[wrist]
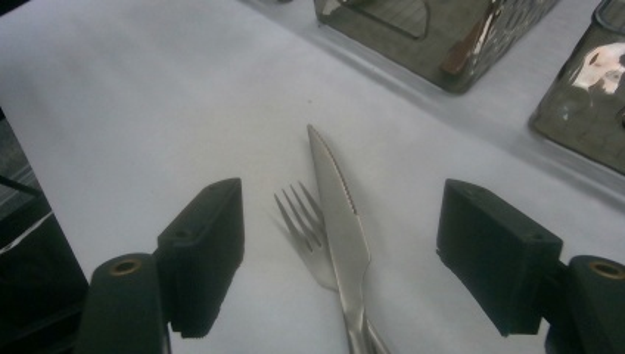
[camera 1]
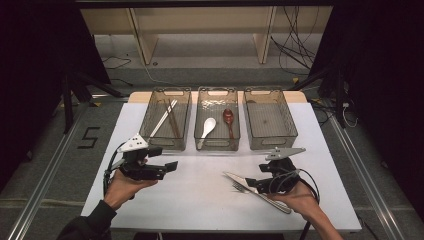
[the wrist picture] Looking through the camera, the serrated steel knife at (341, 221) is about 18.1 centimeters away.
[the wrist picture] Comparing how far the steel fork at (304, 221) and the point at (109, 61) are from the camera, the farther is the point at (109, 61).
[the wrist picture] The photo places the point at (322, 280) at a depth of 18.0 centimeters.
